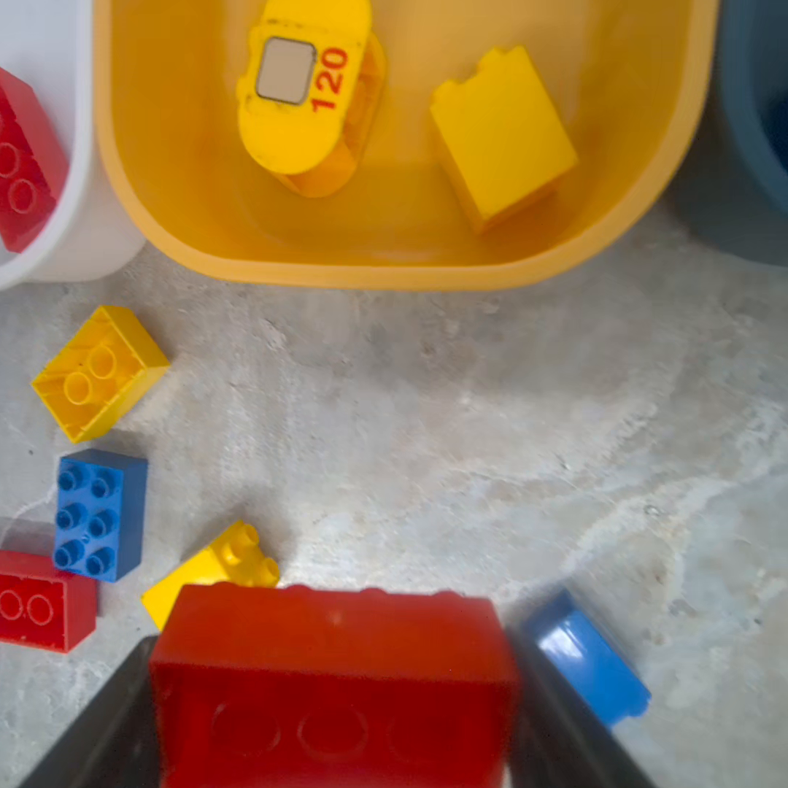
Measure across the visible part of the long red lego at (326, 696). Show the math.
Actual size: about 5.8 cm
Endpoints: (154, 691), (517, 703)
Apparent size = sqrt((517 - 154)^2 + (703 - 691)^2) = 363 px
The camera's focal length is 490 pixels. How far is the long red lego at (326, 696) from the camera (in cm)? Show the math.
Distance from the camera = focal length * actual size / apparent size = 490 * 5.8 / 363 = 7.8 cm
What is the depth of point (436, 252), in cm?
18.9
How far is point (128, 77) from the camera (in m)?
0.15
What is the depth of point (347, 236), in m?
0.20
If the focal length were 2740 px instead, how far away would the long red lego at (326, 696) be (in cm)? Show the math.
Distance from the camera = focal length * actual size / apparent size = 2740 * 5.8 / 363 = 43.8 cm
